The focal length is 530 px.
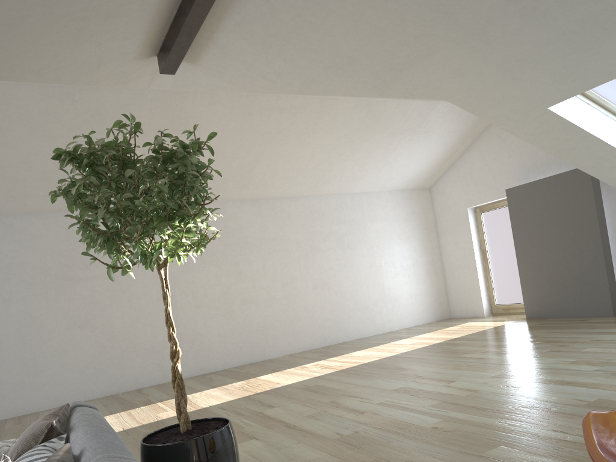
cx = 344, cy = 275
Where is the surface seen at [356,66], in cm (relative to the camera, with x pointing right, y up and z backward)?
(11, 198, -506)

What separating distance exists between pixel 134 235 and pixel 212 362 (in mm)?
6770

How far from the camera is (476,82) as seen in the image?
5.00 metres

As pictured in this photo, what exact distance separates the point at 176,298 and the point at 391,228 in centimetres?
443

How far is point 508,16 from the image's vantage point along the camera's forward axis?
161 inches

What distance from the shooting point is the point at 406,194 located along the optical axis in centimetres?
1095

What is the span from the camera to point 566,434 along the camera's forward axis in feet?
10.6

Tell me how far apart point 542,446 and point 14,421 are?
21.9ft

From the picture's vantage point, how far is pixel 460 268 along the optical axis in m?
10.8

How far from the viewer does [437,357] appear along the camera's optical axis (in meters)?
6.71

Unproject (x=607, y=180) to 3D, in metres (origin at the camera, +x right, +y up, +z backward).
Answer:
(3.21, 1.16, -6.53)

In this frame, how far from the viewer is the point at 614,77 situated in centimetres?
459

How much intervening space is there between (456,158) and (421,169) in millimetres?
734

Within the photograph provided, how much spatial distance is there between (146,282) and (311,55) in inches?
188

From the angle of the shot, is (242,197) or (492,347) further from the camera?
(242,197)

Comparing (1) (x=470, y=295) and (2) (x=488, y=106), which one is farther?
(1) (x=470, y=295)

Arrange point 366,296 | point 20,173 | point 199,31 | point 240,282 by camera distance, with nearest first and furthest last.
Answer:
point 199,31 → point 20,173 → point 240,282 → point 366,296

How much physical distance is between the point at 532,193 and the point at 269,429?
619 centimetres

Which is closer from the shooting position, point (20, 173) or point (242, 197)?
point (20, 173)

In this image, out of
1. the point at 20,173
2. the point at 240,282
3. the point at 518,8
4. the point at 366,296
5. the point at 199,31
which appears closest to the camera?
the point at 518,8

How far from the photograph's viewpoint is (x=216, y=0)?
14.7 ft

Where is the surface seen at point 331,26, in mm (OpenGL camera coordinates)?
(-112, 2122, -4548)

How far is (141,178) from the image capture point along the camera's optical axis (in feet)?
8.54
